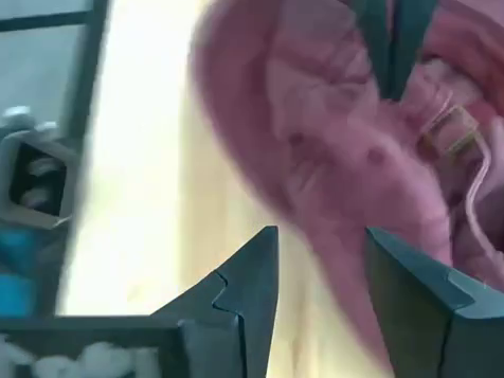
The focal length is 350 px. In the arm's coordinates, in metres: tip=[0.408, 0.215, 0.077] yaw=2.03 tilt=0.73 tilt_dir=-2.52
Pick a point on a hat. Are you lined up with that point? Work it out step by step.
Hat: at (402, 165)
Where the gripper would land, going straight down: (335, 267)
Offset right in the image ≈ 0.030 m
Offset up in the image ≈ 0.039 m
Image right, in the arm's axes = (cos(yaw), sin(yaw)) = (cos(2.03), sin(2.03)) = (-0.443, 0.896)
Image up, in the arm's axes = (-sin(yaw), cos(yaw)) = (-0.896, -0.443)
Move = offset right · image right + offset up · image up = 0.030 · (-0.443, 0.896) + 0.039 · (-0.896, -0.443) = (-0.048, 0.010) m
Target = tip + move = (0.408, 0.215) + (-0.048, 0.010) = (0.360, 0.225) m
Length of the move = √((-0.048)² + 0.010²) = 0.049 m
Lined up (within 0.02 m)? 0.049 ≥ 0.02, so no
